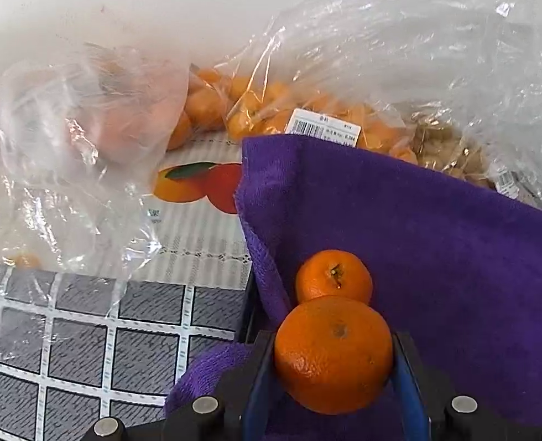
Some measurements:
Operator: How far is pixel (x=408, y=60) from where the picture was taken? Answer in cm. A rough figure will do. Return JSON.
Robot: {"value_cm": 27}
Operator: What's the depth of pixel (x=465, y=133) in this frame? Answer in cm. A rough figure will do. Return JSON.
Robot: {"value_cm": 27}
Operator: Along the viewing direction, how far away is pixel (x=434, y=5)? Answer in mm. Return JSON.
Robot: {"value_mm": 213}
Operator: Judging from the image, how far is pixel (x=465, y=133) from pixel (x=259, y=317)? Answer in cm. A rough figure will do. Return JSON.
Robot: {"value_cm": 25}
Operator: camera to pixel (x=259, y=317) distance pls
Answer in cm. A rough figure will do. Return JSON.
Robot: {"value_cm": 16}
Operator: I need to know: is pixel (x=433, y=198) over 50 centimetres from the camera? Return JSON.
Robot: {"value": false}
